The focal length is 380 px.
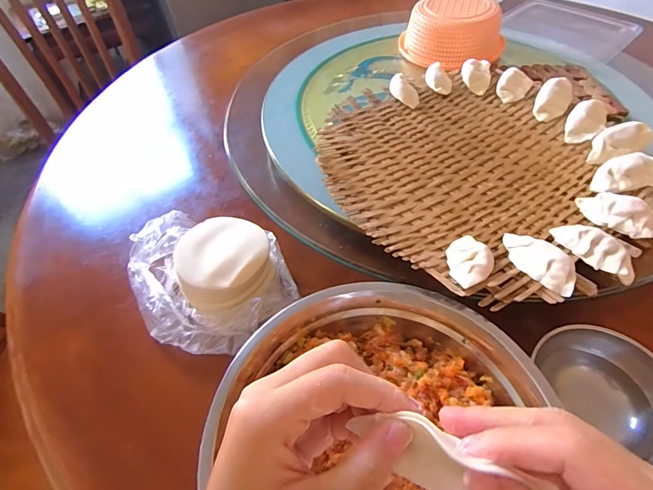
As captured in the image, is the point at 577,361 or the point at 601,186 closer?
the point at 577,361

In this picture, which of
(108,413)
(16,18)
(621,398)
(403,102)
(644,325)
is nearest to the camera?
(621,398)

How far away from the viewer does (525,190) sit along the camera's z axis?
42.6 cm

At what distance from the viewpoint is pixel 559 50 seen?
2.097 ft

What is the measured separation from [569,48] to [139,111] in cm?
80.3

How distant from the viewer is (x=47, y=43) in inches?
44.60

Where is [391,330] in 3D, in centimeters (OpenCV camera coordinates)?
(5.9, 7.8, 34.4)

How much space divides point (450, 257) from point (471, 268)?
0.03 meters

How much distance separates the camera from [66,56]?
1191 millimetres

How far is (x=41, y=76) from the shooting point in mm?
1145

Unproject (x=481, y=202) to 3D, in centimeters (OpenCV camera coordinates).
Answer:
(16.9, -4.6, 41.1)

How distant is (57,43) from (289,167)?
1.13 metres

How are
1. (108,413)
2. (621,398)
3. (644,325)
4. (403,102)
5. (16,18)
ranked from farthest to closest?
(16,18) > (403,102) > (644,325) > (108,413) > (621,398)

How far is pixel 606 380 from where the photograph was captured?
30.3 centimetres

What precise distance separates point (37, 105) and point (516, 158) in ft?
4.57

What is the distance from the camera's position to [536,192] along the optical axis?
1.389 feet

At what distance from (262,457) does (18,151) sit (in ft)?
7.14

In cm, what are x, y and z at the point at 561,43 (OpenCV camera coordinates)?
(40.5, -34.7, 65.2)

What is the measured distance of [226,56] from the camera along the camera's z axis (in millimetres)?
786

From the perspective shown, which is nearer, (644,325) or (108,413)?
(108,413)

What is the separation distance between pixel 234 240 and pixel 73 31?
4.067 ft

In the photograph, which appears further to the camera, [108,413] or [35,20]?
[35,20]

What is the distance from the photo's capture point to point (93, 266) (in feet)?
1.43
